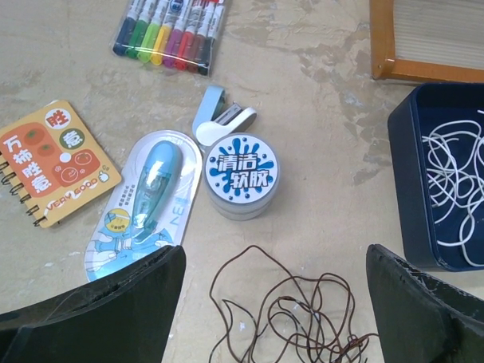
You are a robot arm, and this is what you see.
### is the correction tape pack at (144, 203) left of the gripper?
Yes.

### If the robot picked up the notebook at (49, 163), which horizontal direction would it need to carry it to reach the correction tape pack at (144, 203)?
Right.

### How far should the round tin at (242, 175) move left/right, up/down and forward/back, in the camera's frame, to reach where the correction tape pack at (144, 203) is?
0.09 m left, 0.02 m down, 0.03 m forward.

